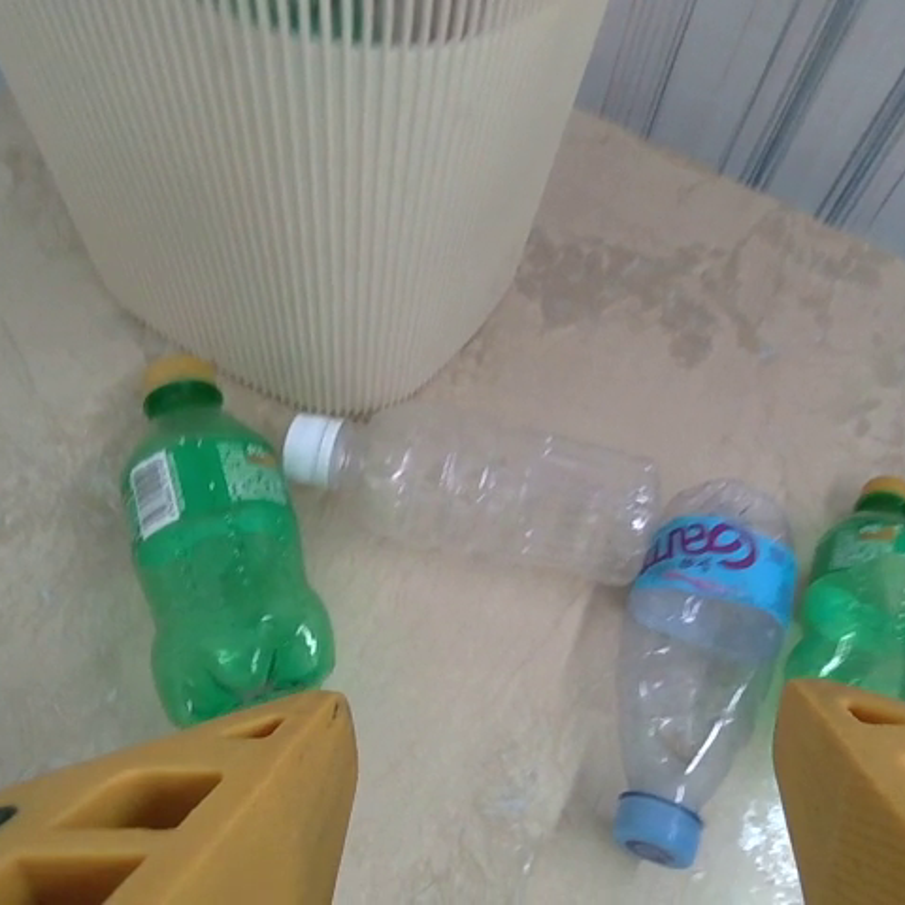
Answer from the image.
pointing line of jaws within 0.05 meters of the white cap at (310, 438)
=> No.
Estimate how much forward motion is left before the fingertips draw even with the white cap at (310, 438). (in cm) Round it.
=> About 21 centimeters.
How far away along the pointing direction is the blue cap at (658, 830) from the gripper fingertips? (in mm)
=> About 108 millimeters.
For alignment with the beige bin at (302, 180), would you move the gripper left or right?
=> Left.
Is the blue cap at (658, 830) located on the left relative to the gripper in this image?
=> No.
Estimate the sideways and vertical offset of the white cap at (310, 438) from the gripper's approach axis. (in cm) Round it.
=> 11 centimeters to the left / 6 centimeters down.
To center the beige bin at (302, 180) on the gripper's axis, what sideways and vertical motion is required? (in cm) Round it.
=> 9 centimeters to the left / 4 centimeters up.
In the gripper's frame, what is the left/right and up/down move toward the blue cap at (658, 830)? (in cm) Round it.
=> 4 centimeters to the right / 17 centimeters down.
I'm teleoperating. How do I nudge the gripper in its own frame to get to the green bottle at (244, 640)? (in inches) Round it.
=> 4 inches to the left / 4 inches down / 5 inches forward.
